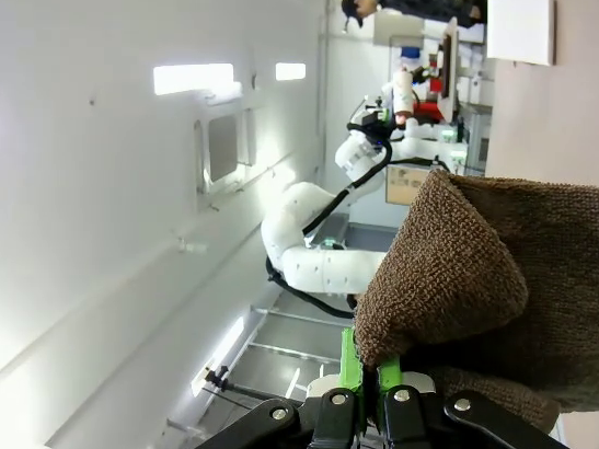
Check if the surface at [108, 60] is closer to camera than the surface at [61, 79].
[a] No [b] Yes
a

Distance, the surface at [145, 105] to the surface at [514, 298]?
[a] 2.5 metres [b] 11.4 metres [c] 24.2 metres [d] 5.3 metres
a

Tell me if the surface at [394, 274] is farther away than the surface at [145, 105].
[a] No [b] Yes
a

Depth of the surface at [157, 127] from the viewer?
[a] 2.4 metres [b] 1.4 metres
a

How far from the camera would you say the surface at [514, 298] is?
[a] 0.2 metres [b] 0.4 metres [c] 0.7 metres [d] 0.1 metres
d

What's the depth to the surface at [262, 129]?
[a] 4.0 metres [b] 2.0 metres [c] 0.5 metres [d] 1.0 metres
a

